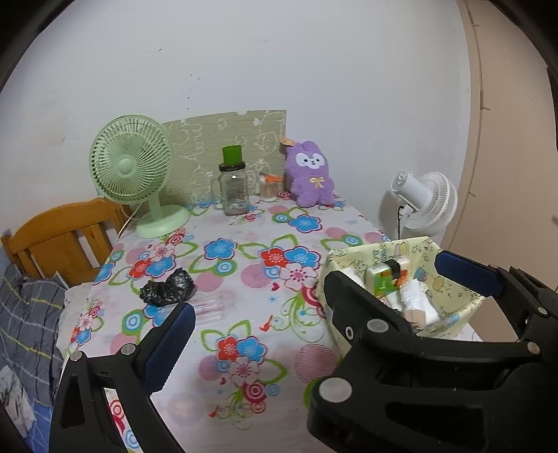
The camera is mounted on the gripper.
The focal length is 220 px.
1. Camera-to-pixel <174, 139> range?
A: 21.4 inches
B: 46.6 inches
A
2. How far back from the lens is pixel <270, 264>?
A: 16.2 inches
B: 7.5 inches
A
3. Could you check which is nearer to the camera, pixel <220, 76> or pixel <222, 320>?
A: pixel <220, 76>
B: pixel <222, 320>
B
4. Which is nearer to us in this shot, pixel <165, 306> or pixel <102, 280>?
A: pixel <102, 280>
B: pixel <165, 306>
B
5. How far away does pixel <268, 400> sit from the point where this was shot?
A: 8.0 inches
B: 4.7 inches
A
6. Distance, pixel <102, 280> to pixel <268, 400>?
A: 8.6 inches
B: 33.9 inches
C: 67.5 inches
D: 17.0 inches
D
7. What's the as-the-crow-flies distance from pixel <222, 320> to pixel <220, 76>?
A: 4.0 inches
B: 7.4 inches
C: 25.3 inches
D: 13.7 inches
C
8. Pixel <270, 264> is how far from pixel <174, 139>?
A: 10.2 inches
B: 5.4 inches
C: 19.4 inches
C
